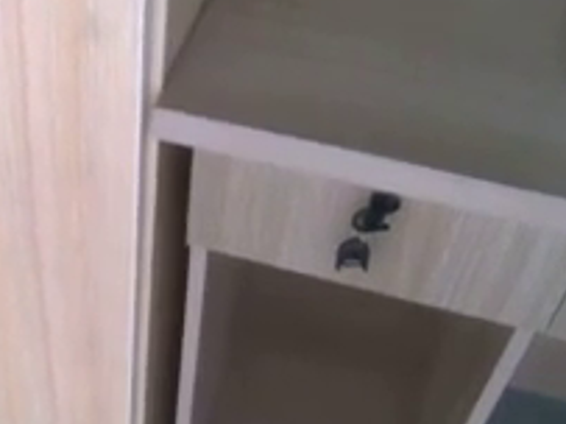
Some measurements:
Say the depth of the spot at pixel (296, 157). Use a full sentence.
The depth at the spot at pixel (296, 157) is 626 mm.

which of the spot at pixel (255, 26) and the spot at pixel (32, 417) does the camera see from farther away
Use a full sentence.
Of the spot at pixel (255, 26) and the spot at pixel (32, 417), the one farther from the camera is the spot at pixel (32, 417).

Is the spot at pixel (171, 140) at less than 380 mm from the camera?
no

